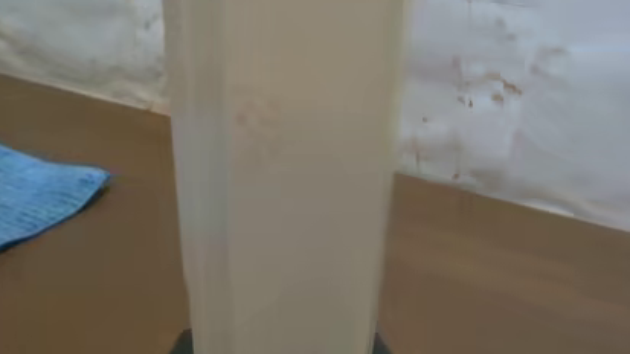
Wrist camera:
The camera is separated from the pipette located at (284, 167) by 2.1 inches.
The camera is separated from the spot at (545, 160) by 18.4 inches.
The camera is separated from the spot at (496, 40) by 17.7 inches.
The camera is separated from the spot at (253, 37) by 2.0 inches.
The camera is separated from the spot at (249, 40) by 2.0 inches.
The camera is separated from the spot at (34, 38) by 27.7 inches.
